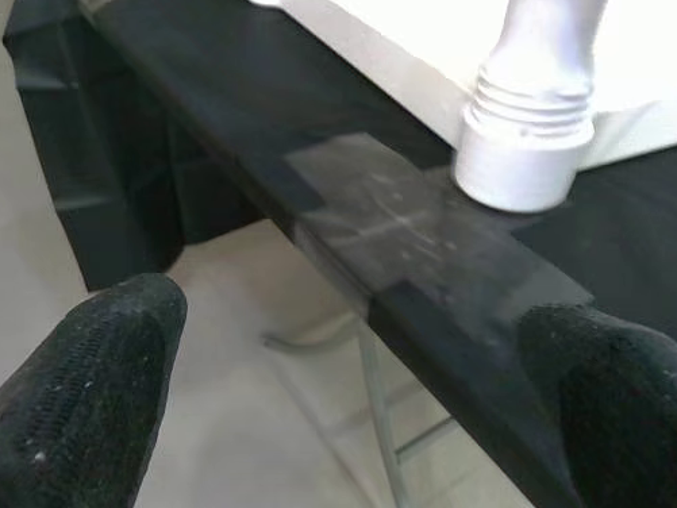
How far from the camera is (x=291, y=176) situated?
0.904ft

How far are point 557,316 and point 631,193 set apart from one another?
0.211 m

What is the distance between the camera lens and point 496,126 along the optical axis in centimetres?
24.2

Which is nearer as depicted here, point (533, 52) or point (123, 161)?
point (533, 52)

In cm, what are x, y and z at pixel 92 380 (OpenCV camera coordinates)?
(-3.1, 1.6, 6.9)

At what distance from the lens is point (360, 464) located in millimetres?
887

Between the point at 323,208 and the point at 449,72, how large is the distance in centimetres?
10.4

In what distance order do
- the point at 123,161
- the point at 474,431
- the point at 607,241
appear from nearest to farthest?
the point at 474,431 < the point at 607,241 < the point at 123,161

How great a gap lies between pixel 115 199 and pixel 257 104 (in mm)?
603

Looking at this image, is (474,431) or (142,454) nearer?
(142,454)

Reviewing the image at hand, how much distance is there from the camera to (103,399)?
6.9cm

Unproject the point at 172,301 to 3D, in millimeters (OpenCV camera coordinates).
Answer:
(-28, 8, 93)

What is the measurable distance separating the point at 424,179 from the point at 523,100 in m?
0.063

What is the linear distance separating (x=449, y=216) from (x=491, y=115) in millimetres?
49

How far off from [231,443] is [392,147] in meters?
0.725

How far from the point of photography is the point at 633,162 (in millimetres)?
295

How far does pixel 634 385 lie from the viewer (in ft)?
0.244

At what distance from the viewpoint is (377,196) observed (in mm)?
265

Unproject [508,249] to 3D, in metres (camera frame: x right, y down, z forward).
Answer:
(0.073, -0.002, 0.240)

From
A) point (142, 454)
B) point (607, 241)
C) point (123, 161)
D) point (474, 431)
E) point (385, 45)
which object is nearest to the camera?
point (142, 454)

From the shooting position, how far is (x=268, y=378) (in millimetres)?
976

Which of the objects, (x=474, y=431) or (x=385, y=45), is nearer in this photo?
(x=474, y=431)

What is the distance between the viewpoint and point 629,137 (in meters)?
0.280
